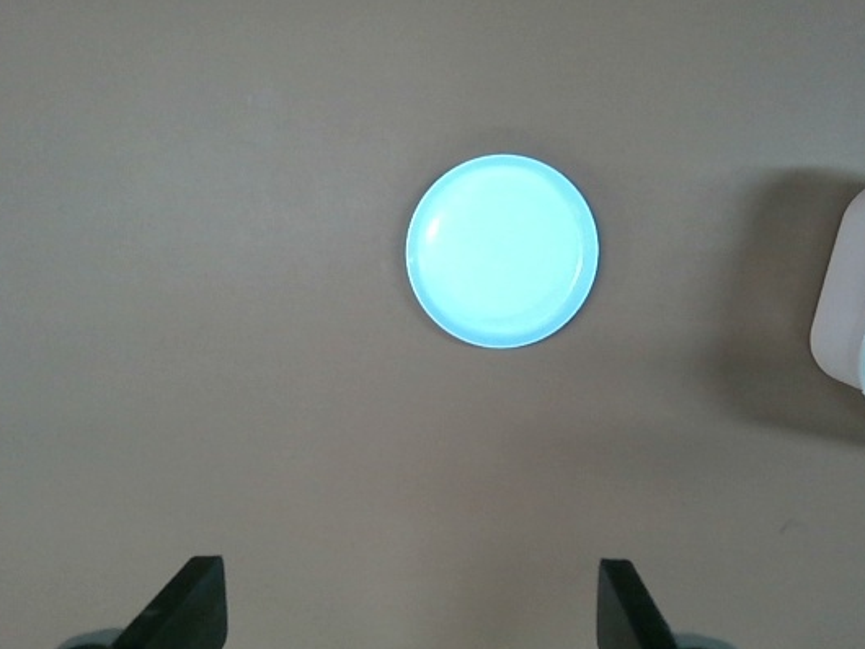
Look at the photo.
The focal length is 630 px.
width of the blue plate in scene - 18.5 centimeters
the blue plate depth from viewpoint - 62.4 centimeters
